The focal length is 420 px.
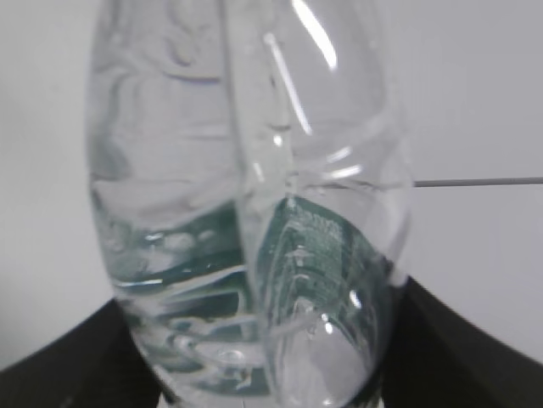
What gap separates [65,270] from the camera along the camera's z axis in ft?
1.096

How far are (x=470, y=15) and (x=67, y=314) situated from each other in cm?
35.4

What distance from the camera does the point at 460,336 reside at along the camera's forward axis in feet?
0.255

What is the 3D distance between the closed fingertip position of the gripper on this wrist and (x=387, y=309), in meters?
0.036

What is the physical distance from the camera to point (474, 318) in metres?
0.277

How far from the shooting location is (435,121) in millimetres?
261

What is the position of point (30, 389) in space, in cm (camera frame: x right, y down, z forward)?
(-3.5, 2.9, 6.1)

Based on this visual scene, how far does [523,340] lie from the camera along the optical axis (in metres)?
0.271

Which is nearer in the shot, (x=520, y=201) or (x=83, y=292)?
(x=520, y=201)

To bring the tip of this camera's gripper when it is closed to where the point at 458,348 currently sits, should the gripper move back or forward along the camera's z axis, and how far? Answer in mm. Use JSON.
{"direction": "back", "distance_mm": 48}

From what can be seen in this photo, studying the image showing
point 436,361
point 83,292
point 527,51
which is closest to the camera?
point 436,361

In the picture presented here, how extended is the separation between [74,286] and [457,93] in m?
0.321

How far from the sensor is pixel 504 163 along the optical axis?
25.8cm

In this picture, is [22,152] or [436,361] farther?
[22,152]

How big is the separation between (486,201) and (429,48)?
0.330ft

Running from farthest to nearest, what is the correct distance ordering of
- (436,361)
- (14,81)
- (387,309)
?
(14,81), (387,309), (436,361)

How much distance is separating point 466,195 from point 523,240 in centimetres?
4.4

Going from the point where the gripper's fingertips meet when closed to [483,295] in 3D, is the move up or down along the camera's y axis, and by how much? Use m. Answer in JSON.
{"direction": "down", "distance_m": 0.044}

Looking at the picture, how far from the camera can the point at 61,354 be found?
0.235ft

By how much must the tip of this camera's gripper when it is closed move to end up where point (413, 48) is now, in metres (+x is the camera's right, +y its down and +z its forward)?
(0.086, -0.111, 0.134)

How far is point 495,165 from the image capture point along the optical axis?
259 mm

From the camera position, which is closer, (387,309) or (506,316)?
(387,309)

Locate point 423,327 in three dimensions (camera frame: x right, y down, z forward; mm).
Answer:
(29, 27, 82)

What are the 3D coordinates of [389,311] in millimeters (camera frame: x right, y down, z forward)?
(27, 29, 99)

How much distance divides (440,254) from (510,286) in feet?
0.154

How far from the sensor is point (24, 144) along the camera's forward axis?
0.964ft
